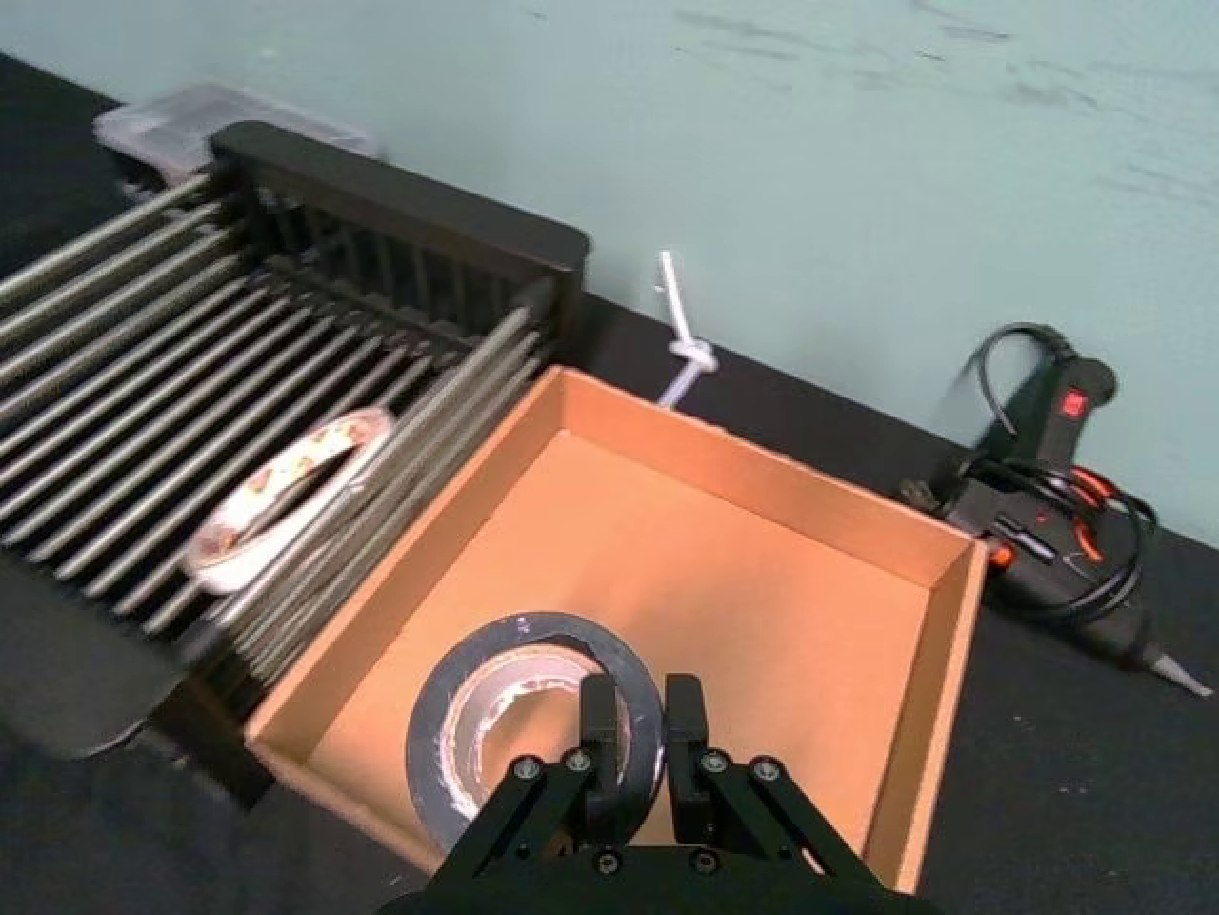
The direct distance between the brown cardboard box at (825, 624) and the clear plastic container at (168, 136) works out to 18.5 inches.
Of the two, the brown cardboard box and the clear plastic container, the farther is the clear plastic container.
